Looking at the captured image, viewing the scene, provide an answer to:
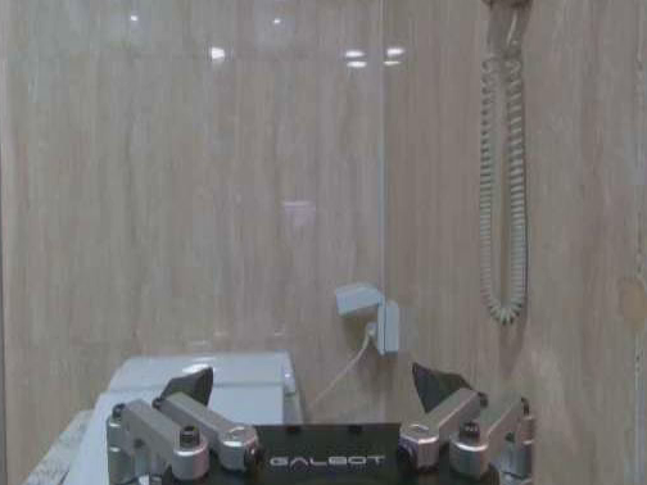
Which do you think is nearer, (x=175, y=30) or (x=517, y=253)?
(x=517, y=253)

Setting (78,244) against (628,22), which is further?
(78,244)

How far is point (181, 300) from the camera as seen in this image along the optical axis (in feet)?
3.362

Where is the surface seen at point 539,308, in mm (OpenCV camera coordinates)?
(222, 51, 438)

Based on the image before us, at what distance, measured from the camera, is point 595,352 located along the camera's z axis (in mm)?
362

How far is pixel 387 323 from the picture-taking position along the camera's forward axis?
0.943 meters

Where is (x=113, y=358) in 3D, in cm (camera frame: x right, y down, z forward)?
(-52.0, 21.6, 99.5)

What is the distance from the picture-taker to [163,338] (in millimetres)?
1016

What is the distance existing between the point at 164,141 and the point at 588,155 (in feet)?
3.007

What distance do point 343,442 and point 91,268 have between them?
1045 mm

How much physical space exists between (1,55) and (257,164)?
0.659 m

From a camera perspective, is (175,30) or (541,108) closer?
(541,108)

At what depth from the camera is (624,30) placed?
33.4 cm

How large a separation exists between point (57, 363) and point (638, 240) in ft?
3.729

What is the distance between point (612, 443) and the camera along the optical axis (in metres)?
0.344

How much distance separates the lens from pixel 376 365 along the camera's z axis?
106.8 cm

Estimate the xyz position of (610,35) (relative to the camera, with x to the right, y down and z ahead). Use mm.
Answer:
(229, -124, 347)

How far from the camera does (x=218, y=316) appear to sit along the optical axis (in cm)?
103.4

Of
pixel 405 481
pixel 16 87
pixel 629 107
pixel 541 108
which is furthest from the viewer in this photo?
pixel 16 87

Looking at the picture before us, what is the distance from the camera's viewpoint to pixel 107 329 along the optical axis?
1000mm

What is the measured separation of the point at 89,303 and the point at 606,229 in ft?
3.432

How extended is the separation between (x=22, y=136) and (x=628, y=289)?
1200mm

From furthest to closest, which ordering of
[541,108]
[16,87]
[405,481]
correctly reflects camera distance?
[16,87]
[541,108]
[405,481]
